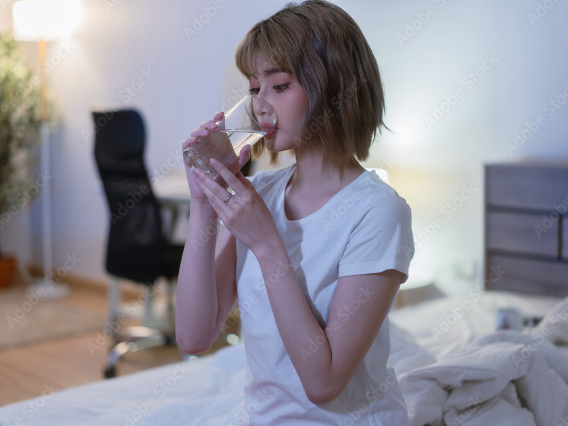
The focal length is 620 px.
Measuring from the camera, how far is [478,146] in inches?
106

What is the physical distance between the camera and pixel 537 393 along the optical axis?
129 centimetres

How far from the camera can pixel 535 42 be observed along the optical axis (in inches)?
88.4

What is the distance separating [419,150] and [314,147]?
6.39 ft

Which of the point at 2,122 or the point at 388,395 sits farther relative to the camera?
the point at 2,122

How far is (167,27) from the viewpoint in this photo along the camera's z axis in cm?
375

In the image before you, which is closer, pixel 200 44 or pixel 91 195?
pixel 200 44

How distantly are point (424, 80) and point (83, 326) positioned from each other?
7.58 ft

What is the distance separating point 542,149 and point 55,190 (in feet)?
11.6

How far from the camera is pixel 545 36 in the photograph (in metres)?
2.19

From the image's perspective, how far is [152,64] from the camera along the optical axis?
388cm

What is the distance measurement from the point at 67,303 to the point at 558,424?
3422mm

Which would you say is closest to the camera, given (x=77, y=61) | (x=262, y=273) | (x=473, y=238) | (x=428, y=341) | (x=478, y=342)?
(x=262, y=273)

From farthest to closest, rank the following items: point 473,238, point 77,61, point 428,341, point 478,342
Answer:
point 77,61
point 473,238
point 428,341
point 478,342

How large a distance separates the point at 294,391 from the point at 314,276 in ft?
0.62

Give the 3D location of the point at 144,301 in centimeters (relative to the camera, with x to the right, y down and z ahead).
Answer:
(-81, 51, 361)

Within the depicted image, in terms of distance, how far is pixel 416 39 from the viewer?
2.78m

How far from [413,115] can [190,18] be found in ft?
5.00

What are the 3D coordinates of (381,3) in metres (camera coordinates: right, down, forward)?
(0.44, -0.96, 2.82)

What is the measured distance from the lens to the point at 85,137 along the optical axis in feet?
14.2

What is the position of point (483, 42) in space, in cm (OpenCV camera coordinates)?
(81, -69, 250)

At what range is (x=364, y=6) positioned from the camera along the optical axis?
9.26 feet
